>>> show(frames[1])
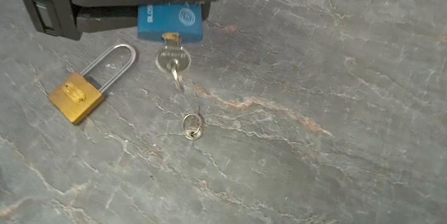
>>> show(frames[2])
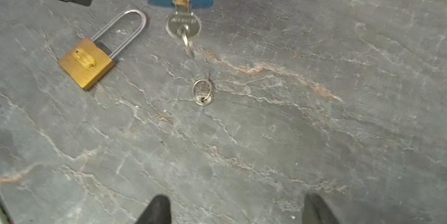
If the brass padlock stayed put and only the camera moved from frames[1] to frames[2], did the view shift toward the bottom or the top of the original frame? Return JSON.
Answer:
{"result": "the bottom"}
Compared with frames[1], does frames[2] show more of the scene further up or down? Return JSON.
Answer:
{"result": "down"}
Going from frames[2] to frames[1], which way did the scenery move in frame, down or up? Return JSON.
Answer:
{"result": "down"}
